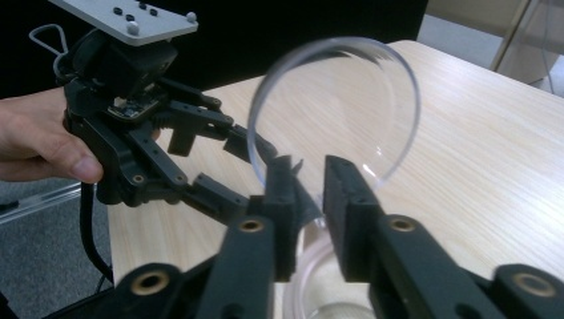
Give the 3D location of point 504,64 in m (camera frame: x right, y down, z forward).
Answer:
(0.990, -0.421, 1.271)

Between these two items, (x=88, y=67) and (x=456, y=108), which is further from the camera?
(x=456, y=108)

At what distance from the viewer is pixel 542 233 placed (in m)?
0.252

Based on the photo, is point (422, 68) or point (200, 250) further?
point (422, 68)

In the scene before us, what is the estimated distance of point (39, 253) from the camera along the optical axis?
0.971 meters

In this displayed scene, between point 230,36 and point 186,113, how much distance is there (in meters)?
0.688

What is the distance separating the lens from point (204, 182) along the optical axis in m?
0.175

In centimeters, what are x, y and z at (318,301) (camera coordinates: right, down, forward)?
(2.8, 10.6, 21.6)

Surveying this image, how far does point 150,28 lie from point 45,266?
1.112 meters

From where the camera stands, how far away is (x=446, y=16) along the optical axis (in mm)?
1384

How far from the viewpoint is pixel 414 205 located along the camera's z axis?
280 mm

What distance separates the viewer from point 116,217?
0.280 metres

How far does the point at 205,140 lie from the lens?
36.3cm

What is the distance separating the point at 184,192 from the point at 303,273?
0.395 ft

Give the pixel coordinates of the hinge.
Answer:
[319,222]

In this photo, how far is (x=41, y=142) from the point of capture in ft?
0.560

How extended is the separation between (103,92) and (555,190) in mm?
408

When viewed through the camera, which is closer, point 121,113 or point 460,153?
point 121,113
